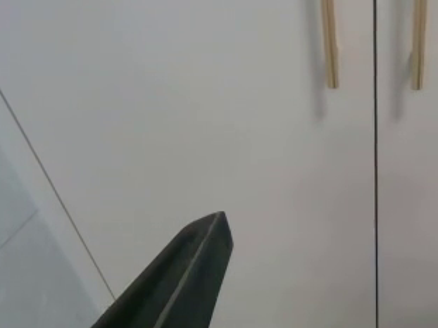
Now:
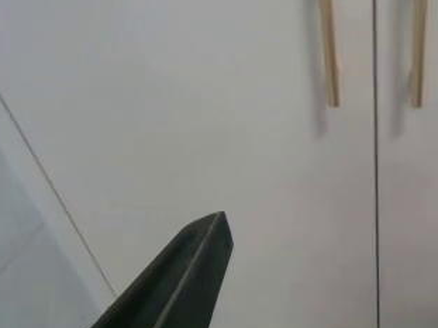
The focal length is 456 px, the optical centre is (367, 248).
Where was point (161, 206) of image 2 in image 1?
[156, 195]
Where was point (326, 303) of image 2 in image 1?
[323, 297]
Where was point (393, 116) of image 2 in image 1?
[393, 101]
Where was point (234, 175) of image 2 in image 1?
[231, 162]
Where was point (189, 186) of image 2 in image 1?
[185, 174]
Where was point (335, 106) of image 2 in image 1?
[334, 88]
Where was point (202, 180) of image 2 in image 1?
[198, 168]
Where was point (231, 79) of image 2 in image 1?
[229, 62]
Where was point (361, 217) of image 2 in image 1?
[359, 207]
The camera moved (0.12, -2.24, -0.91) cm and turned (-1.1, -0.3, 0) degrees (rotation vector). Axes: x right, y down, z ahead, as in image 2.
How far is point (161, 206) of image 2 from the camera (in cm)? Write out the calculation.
Same point in image 1: (156, 195)
Lens distortion: small
Corrected for the turn = (156, 195) rotated by (1.1, 0.3, 0) degrees = (158, 186)
Parallax in y = 186 - 206 = -20 px
Pixels from centre = 186 - 248 = -62 px
Depth = (focal length · move down - pixels from centre · move ahead) / parallax = (456 · (-2.24) - (-62) · (-0.91)) / (-20) = (-1021.44 - 56.42) / (-20) = -1077.86 / (-20) = 53.9 cm
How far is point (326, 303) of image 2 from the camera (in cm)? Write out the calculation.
Same point in image 1: (323, 297)
Lens distortion: small
Corrected for the turn = (323, 297) rotated by (1.1, 0.3, 0) degrees = (325, 288)
Parallax in y = 288 - 303 = -15 px
Pixels from centre = 288 - 248 = 40 px
Depth = (focal length · move down - pixels from centre · move ahead) / parallax = (456 · (-2.24) - 40 · (-0.91)) / (-15) = (-1021.44 - (-36.4)) / (-15) = -985.04 / (-15) = 65.7 cm
